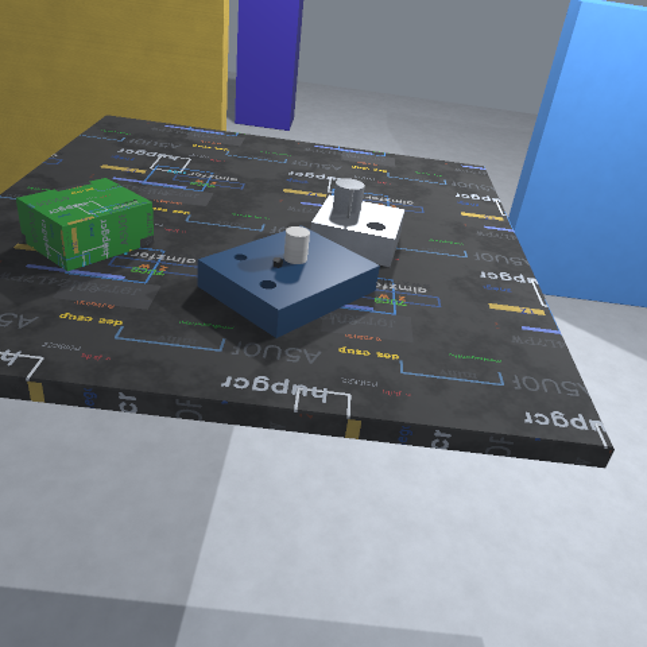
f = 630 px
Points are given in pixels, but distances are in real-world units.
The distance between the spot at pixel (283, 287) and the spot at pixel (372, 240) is 19.8 cm.
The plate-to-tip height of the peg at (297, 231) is 3.8 cm.
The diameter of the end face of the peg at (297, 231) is 3.0 cm.
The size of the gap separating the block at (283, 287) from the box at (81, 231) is 12.6 cm.
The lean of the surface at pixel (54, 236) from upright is 0°.
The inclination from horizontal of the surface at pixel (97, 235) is 90°.
